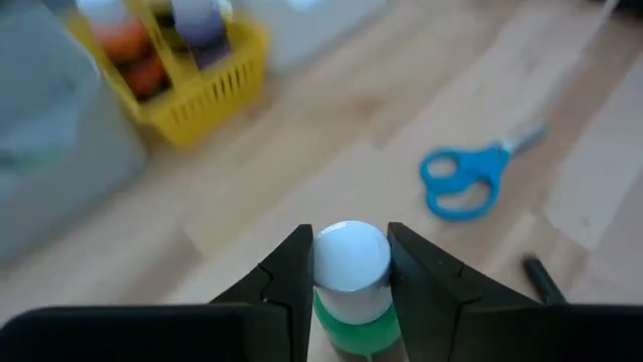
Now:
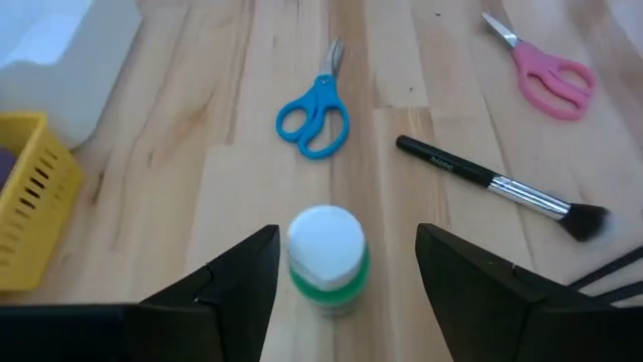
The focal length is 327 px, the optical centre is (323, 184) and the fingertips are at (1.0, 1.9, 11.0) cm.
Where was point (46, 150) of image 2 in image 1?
[250, 61]
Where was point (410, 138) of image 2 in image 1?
[542, 265]
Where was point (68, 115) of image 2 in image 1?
[284, 45]
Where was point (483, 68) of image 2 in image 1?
out of view
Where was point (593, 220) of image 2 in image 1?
out of view
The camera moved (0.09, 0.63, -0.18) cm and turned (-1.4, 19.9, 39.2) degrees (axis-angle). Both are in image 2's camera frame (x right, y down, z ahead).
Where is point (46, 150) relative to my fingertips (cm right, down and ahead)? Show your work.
Match in image 1: (250, 61)
Lens distortion: small
Corrected for the turn = (250, 61) rotated by (1.4, -19.9, -39.2) degrees = (39, 159)
Parallax in y = 159 - 150 = 9 px, too small to triangulate
Depth: about 20.3 cm
Right of the camera: about -17.5 cm
Down from the camera: about -2.1 cm
Offset = (right, down, depth) - fingertips = (-17.5, -2.1, 20.3) - (1.0, 1.9, 11.0) = (-18.5, -4.0, 9.3) cm
Between the fingers? no
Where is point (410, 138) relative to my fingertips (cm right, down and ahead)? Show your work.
Match in image 1: (542, 265)
Lens distortion: small
Corrected for the turn = (542, 265) rotated by (1.4, -19.9, -39.2) degrees = (409, 147)
Parallax in y = 147 - 138 = 9 px, too small to triangulate
Depth: about 23.6 cm
Right of the camera = (x - centre x) * depth / focal length = (410 - 323) * 23.6 / 327 = 6.3 cm
Down from the camera = (y - centre y) * depth / focal length = (138 - 184) * 23.6 / 327 = -3.3 cm
Offset = (right, down, depth) - fingertips = (6.3, -3.3, 23.6) - (1.0, 1.9, 11.0) = (5.3, -5.2, 12.6) cm
Between the fingers? no
